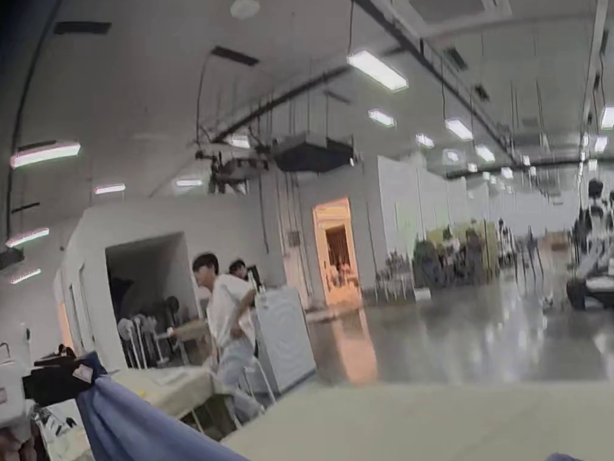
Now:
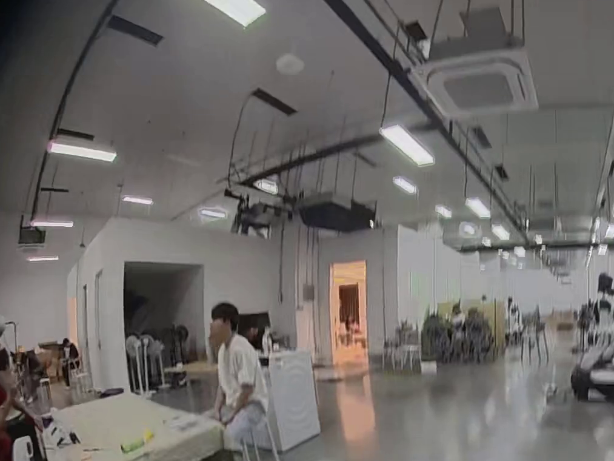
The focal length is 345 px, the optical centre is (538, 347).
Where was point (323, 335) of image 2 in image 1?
[313, 279]
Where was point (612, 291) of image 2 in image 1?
[604, 199]
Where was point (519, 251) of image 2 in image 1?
[506, 172]
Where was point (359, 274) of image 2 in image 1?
[343, 213]
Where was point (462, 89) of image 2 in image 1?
[429, 3]
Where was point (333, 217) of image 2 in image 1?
[309, 157]
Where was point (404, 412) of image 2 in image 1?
[402, 341]
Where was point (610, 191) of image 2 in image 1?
[596, 105]
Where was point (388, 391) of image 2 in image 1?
[383, 320]
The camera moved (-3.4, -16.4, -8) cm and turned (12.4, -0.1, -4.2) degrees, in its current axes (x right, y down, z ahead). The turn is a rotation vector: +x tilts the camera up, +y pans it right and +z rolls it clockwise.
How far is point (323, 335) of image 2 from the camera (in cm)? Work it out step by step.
Match in image 1: (313, 279)
Lens distortion: too large to triangulate
Depth ~ 733.7 cm
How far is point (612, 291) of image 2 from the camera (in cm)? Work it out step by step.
Match in image 1: (604, 199)
Lens distortion: too large to triangulate
Depth ~ 428.2 cm
